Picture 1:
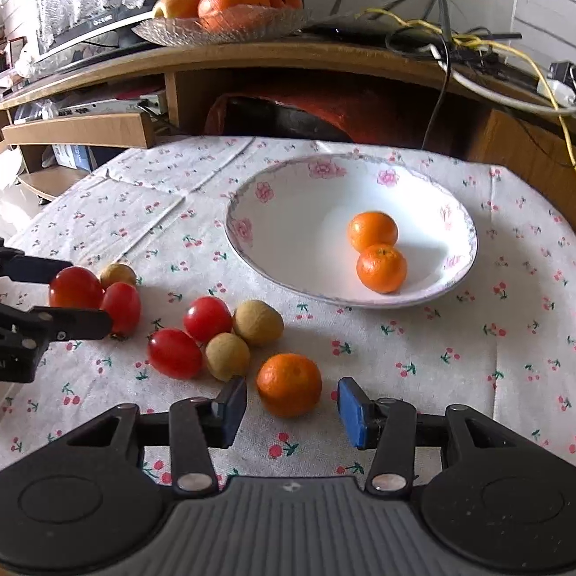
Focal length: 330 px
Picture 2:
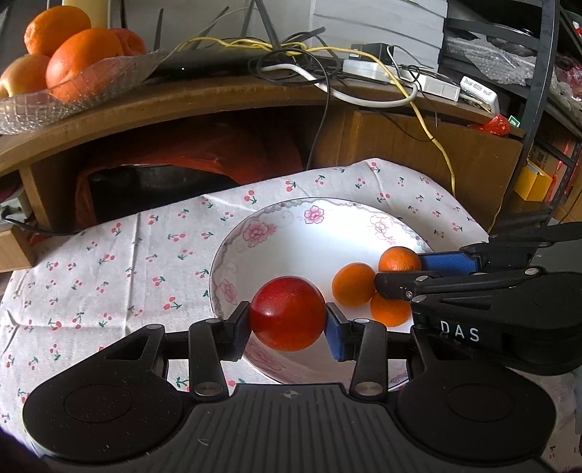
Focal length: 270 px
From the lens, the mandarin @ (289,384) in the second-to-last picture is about 0.151 meters away.
